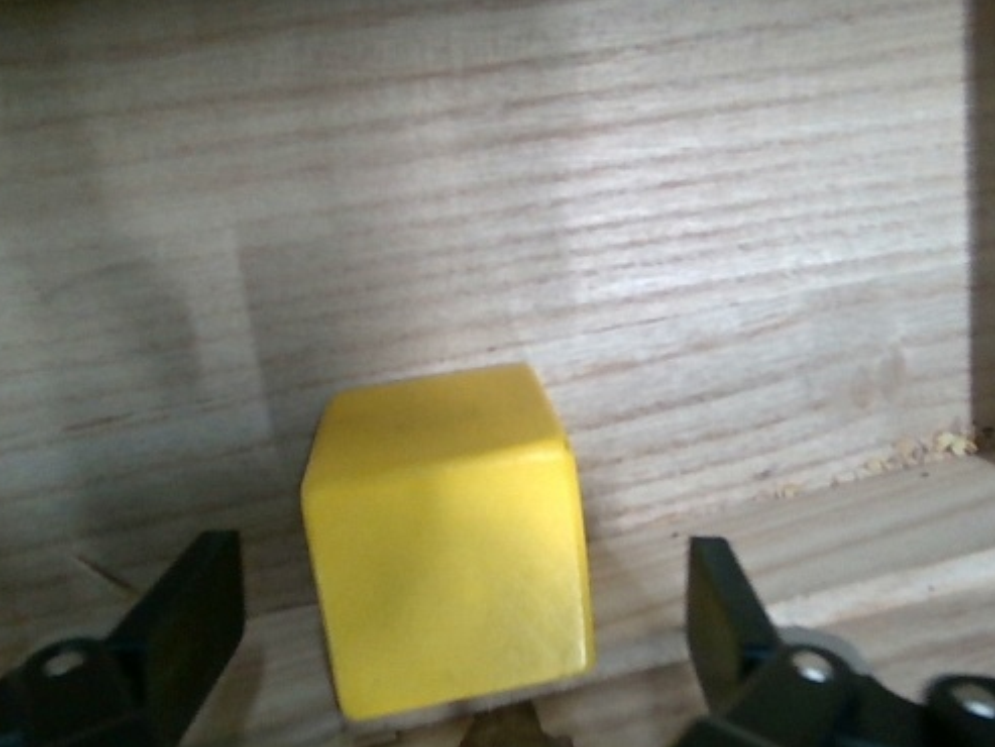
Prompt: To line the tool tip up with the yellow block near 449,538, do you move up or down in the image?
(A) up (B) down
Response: (A)

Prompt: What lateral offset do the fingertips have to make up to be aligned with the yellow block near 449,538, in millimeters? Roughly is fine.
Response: Left: 3 millimetres

